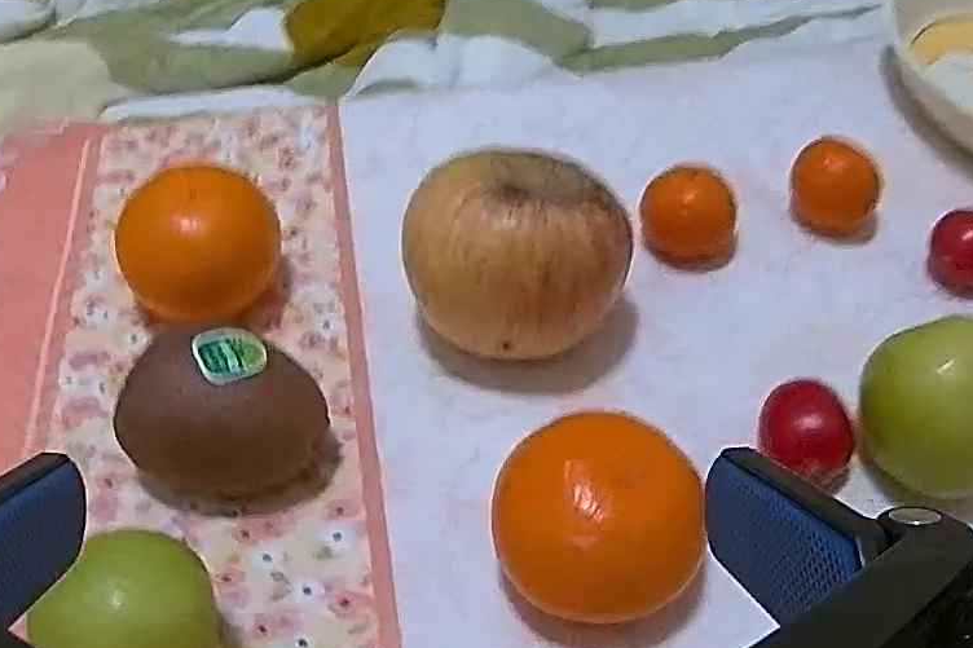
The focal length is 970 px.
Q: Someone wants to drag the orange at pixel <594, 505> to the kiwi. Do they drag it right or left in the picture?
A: left
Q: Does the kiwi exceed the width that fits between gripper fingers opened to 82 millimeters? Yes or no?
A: no
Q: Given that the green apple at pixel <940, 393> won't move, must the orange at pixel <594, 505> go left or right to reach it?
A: right
